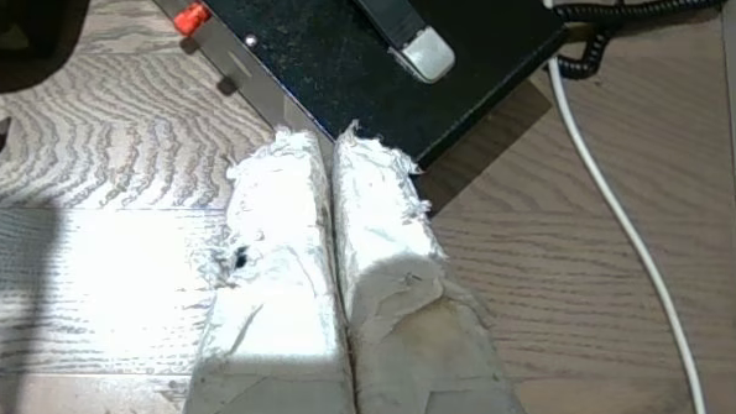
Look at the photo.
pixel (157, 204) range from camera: 63.8 centimetres
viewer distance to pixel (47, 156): 63.2 centimetres
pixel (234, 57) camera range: 57.0 centimetres
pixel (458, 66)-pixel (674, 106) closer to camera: pixel (458, 66)
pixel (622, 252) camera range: 68.0 centimetres
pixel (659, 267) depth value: 68.1 centimetres
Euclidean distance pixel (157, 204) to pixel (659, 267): 40.9 centimetres
